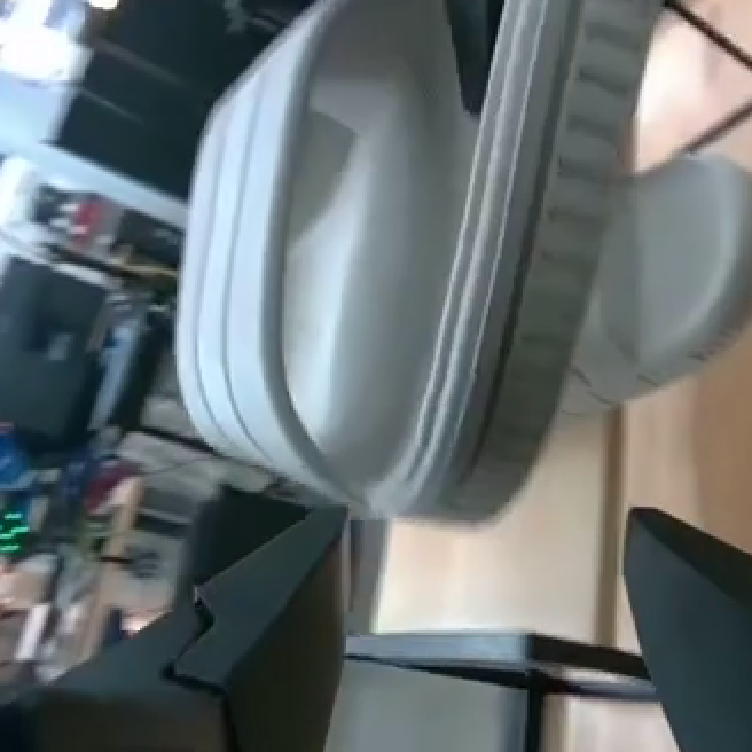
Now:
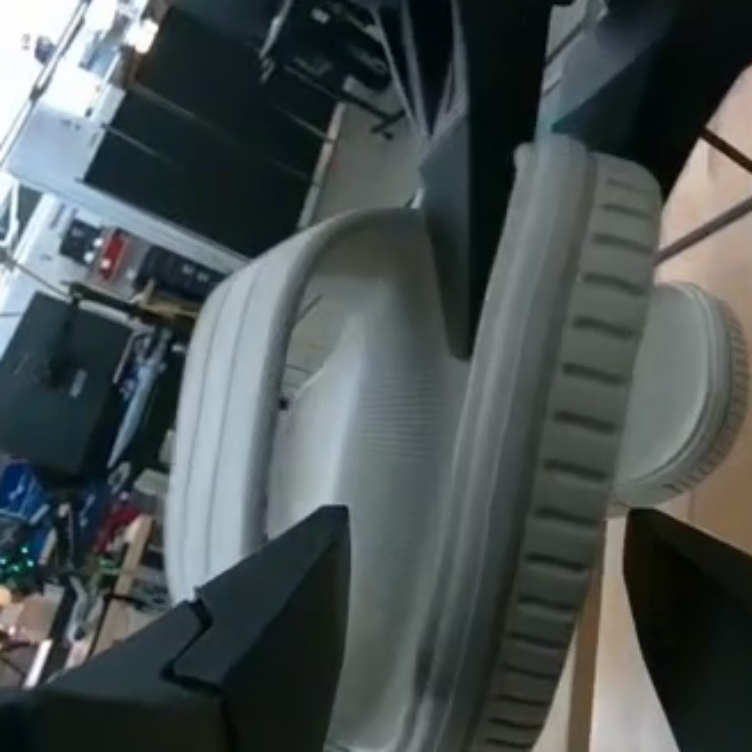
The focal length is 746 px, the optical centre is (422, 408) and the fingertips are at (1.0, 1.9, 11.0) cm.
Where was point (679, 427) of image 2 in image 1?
[701, 297]
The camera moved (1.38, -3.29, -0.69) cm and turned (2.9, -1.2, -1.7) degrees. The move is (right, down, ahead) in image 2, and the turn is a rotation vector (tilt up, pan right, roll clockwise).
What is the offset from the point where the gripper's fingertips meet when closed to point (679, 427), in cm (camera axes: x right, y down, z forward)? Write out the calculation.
In image 1: (701, 297)
Lens distortion: small
With the camera's turn undone = (701, 297) rotated by (-2.9, 1.2, 1.7) degrees = (720, 343)
Shift in y = 343 − 427 = -84 px
Pixels from centre = 343 − 408 = -65 px
Depth = (focal length × move down − pixels from centre × move ahead) / shift = (746 × (-3.29) − (-65) × (-0.69)) / (-84) = (-2454.34 − 44.85) / (-84) = -2499.19 / (-84) = 29.8 cm
Right of the camera = (x − centre x) × depth / focal length = (679 − 422) × 29.8 / 746 = 10.3 cm
Down from the camera = (y − centre y) × depth / focal length = (427 − 408) × 29.8 / 746 = 0.8 cm
Offset = (right, down, depth) − fingertips = (10.3, 0.8, 29.8) − (1.0, 1.9, 11.0) = (9.3, -1.1, 18.8) cm
Between the fingers? no
